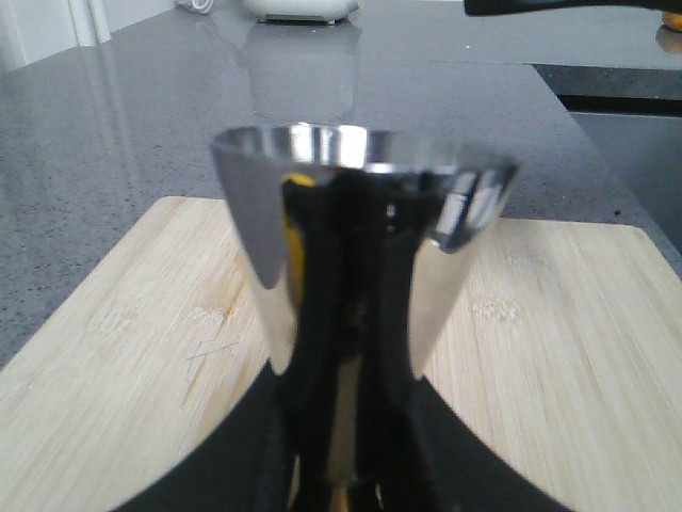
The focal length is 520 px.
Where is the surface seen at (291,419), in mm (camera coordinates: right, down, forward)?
(-8, 29, 82)

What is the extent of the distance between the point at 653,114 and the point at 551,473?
0.69 m

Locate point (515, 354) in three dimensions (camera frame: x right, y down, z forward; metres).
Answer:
(0.068, 0.047, 0.206)

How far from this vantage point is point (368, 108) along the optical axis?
20.73 inches

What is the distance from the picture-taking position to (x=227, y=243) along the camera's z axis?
27.1 centimetres

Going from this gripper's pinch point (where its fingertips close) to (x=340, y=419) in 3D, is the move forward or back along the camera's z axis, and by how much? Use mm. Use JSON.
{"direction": "back", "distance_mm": 39}

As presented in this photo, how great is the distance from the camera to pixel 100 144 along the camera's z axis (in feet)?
1.43

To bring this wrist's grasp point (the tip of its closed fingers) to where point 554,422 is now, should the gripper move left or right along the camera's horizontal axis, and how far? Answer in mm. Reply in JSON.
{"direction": "right", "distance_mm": 72}

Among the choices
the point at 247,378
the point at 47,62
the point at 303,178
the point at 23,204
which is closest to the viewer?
the point at 303,178

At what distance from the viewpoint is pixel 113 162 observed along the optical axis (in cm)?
40.5

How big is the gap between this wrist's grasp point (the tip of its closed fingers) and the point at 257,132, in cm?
8.0

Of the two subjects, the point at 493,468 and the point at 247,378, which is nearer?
the point at 493,468

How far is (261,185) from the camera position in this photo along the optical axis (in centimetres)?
7.2

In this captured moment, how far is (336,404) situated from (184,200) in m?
0.26

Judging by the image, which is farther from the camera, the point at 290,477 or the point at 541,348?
the point at 541,348

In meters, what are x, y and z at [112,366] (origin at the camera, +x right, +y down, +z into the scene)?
(-0.085, 0.049, 0.196)

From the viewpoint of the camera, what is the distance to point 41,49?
67.5 cm

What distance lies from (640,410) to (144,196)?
30.5 cm

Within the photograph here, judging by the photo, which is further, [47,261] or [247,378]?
[47,261]

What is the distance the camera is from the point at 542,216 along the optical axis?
1.119 feet

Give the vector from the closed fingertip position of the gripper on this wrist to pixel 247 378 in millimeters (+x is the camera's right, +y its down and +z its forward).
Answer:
(-34, 19, 76)

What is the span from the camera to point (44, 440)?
0.552ft

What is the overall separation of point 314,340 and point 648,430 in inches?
6.20

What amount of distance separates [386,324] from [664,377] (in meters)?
0.17

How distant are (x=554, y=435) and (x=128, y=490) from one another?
0.13 m

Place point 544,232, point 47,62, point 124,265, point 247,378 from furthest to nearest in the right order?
point 47,62 > point 544,232 > point 124,265 > point 247,378

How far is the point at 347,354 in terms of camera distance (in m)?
0.07
